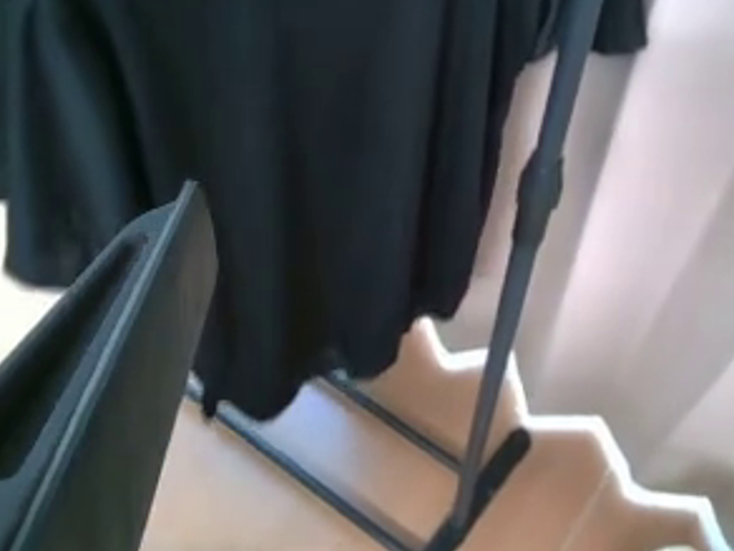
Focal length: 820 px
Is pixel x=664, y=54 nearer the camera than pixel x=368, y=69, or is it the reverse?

Pixel x=368, y=69

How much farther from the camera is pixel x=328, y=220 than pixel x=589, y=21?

24.3 centimetres

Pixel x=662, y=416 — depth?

113.2 centimetres

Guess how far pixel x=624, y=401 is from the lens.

121.1 centimetres

